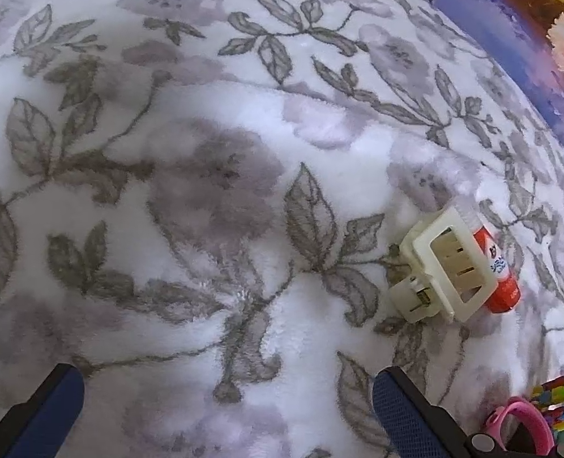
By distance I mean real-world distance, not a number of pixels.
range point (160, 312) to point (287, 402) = 66 millimetres.
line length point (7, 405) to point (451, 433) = 160 millimetres.
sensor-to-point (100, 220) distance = 133 millimetres.
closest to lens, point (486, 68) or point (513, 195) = Point (513, 195).
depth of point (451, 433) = 70 millimetres.
